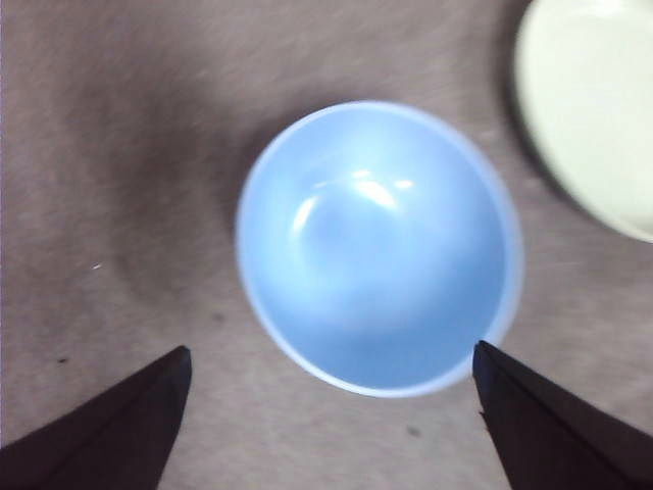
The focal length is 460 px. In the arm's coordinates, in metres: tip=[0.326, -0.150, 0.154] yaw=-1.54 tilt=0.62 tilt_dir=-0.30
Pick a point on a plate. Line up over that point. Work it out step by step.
Plate: at (592, 112)
Spot straight below the gripper: (296, 354)
Gap right in the picture ≈ 0.214 m
Gap up in the picture ≈ 0.163 m
Picture right, in the arm's axes = (cos(yaw), sin(yaw)) = (cos(-1.54), sin(-1.54)) = (0.031, -1.000)
Picture up, in the arm's axes = (-sin(yaw), cos(yaw)) = (1.000, 0.031)
Move = gap right × picture right + gap up × picture up = 0.214 × (0.031, -1.000) + 0.163 × (1.000, 0.031) = (0.170, -0.209) m
Target = tip + move = (0.326, -0.150) + (0.170, -0.209) = (0.496, -0.359) m
Length of the move = √(0.170² + (-0.209)²) = 0.269 m
Lined up before moving (within 0.02 m)? 0.269 ≥ 0.02, so no
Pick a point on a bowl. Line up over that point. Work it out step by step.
Bowl: at (380, 246)
Spot straight below the gripper: (296, 354)
Gap right in the picture ≈ 0.055 m
Gap up in the picture ≈ 0.059 m
Picture right, in the arm's axes = (cos(yaw), sin(yaw)) = (cos(-1.54), sin(-1.54)) = (0.031, -1.000)
Picture up, in the arm's axes = (-sin(yaw), cos(yaw)) = (1.000, 0.031)
Move = gap right × picture right + gap up × picture up = 0.055 × (0.031, -1.000) + 0.059 × (1.000, 0.031) = (0.061, -0.053) m
Target = tip + move = (0.326, -0.150) + (0.061, -0.053) = (0.387, -0.203) m
Length of the move = √(0.061² + (-0.053)²) = 0.081 m
Lined up before moving (within 0.02 m)? 0.081 ≥ 0.02, so no
